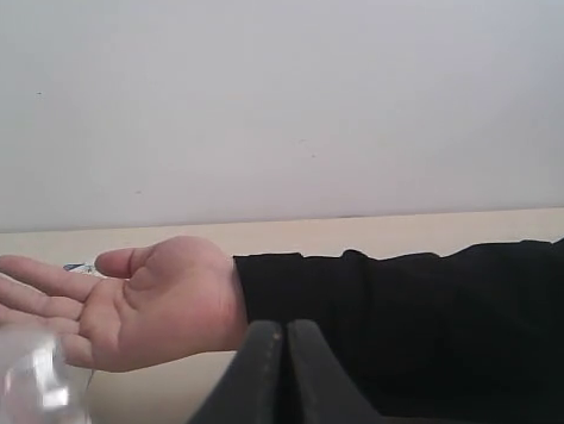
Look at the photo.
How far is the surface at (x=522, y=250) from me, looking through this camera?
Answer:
about 33.5 centimeters
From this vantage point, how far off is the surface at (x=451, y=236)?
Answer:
about 65.8 centimeters
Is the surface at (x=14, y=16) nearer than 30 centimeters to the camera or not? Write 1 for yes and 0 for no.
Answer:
0
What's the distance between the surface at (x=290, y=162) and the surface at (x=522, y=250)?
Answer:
about 35.4 centimeters
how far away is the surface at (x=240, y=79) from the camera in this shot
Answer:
about 60.2 centimeters
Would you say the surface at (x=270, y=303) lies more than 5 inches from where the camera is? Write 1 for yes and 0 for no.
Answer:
1
